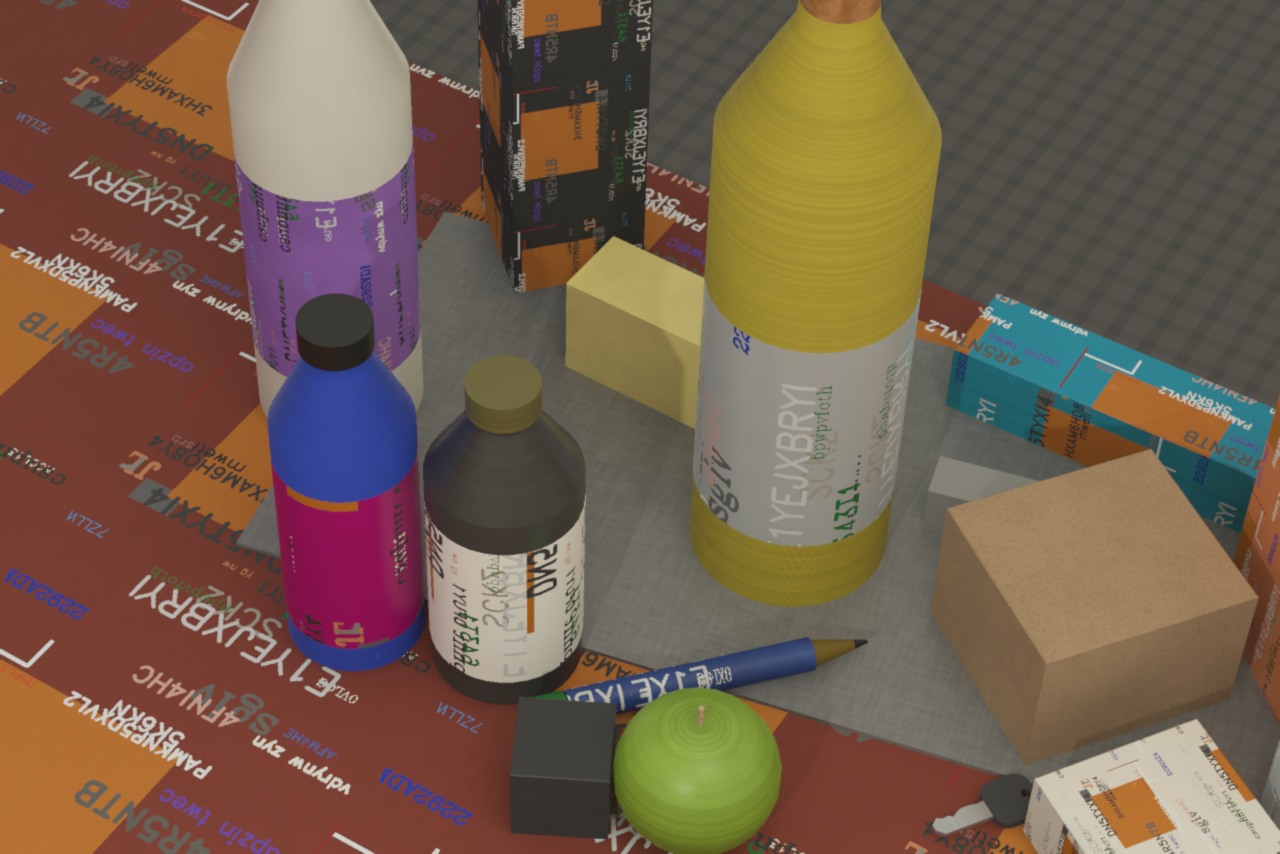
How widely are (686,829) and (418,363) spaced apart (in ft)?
0.95

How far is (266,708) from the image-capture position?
1.15 m

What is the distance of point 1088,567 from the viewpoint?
44.21 inches

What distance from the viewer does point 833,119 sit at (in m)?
1.02

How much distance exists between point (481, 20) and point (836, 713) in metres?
0.37

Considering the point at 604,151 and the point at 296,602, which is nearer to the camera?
the point at 296,602

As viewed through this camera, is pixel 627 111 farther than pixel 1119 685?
Yes

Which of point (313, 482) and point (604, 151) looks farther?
point (604, 151)

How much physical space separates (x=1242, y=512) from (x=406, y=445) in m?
0.39

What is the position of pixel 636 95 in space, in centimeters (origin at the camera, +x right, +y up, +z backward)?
(-0.2, 15.2, -125.7)

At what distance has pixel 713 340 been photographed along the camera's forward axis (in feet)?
3.65

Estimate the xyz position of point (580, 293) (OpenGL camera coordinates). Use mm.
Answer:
(-27, 61, -1252)

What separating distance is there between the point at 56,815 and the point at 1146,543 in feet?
1.50

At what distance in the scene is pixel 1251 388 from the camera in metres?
2.48

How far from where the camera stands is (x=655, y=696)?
3.754 ft

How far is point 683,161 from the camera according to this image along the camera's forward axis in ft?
8.76

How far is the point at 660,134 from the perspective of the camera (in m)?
2.70

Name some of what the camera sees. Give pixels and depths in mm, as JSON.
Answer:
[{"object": "cube", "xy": [562, 768], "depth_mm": 1084}, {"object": "bottle", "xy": [505, 540], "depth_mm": 1077}]
